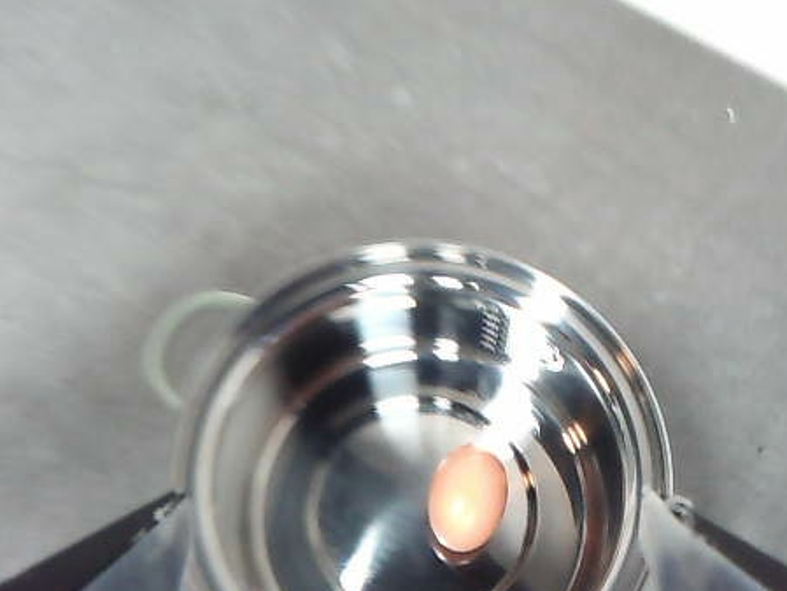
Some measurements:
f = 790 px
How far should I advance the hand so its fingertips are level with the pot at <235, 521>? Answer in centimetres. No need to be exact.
It's 21cm.
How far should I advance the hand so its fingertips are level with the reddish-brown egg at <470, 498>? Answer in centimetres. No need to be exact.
It's 24cm.
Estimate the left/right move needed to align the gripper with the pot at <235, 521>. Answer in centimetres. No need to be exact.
For the pot at <235, 521>: 9cm left.
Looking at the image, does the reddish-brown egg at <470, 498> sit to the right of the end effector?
Yep
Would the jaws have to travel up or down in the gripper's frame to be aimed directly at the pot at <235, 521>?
It's down in the gripper's frame.
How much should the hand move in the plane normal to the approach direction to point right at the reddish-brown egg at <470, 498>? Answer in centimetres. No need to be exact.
It's 2cm right and 14cm down.
